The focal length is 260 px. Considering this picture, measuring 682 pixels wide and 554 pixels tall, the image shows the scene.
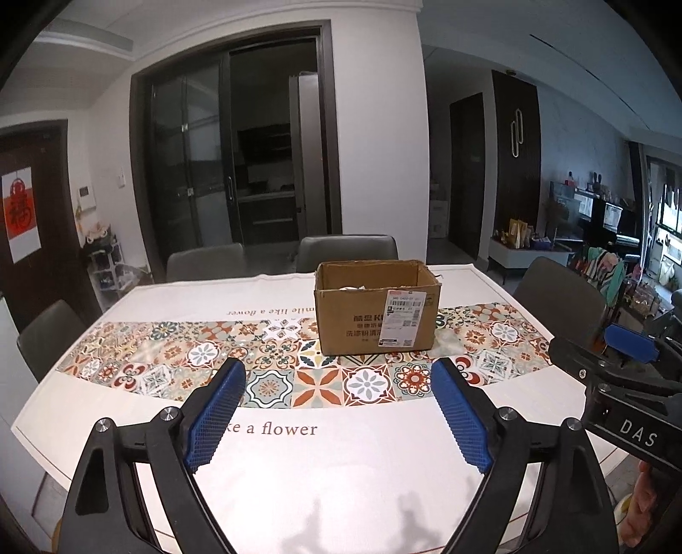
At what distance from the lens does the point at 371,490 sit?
0.264 m

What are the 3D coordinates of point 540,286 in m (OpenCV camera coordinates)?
(0.612, -0.012, 0.622)

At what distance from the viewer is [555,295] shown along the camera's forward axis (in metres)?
0.553

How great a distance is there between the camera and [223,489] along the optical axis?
0.838ft

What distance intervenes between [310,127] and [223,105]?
2.063ft

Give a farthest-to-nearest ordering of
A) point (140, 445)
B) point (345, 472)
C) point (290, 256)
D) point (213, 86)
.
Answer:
point (290, 256) → point (213, 86) → point (345, 472) → point (140, 445)

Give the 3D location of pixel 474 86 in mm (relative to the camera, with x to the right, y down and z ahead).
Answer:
(1568, -2335, 2018)

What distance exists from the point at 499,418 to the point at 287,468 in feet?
1.074

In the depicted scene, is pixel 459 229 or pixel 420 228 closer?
pixel 420 228

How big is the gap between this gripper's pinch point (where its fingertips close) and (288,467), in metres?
0.280

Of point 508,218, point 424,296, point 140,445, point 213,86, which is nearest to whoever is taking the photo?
point 140,445

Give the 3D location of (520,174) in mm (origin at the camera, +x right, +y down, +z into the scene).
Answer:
(1929, -1223, 2084)

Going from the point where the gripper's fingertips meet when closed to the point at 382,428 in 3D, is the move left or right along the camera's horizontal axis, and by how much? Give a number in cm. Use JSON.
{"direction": "right", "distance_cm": 6.9}

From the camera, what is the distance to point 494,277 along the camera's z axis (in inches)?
93.46

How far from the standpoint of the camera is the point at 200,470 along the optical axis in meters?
0.278

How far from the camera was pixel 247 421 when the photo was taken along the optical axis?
371 mm

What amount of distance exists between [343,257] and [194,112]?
5.123 ft

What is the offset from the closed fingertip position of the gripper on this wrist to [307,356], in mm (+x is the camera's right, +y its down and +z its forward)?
(-61, 101, 388)

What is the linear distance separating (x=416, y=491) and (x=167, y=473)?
0.326m

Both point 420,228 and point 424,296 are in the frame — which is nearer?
point 424,296

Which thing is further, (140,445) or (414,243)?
(414,243)

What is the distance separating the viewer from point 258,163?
3.308 m

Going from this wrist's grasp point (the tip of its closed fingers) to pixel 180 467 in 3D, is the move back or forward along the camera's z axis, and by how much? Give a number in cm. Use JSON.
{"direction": "back", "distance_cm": 7.6}

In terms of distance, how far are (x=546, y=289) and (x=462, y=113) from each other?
3113 mm

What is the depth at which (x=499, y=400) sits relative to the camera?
36.5 centimetres

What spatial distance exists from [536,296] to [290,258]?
2.713 metres

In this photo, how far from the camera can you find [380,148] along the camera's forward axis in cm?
141.4
